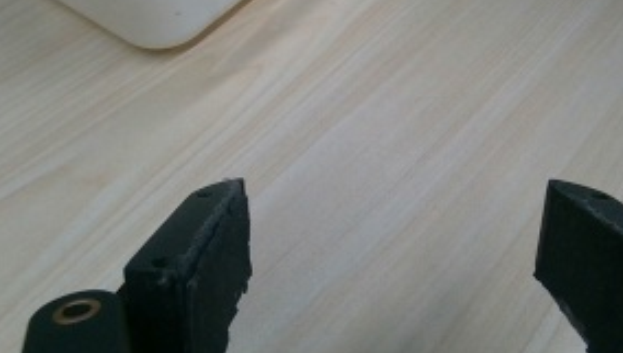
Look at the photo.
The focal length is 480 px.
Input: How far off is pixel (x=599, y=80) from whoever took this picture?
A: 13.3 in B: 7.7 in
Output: B: 7.7 in
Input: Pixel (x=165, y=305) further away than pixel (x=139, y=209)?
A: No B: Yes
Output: A: No
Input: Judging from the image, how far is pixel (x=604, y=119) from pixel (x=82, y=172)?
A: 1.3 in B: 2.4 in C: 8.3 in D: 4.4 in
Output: C: 8.3 in
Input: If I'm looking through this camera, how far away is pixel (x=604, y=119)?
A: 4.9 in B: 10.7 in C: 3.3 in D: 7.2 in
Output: D: 7.2 in
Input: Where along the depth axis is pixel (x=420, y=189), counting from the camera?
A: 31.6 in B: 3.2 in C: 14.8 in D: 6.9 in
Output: D: 6.9 in
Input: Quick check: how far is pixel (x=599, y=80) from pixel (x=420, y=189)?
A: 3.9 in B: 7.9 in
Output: A: 3.9 in
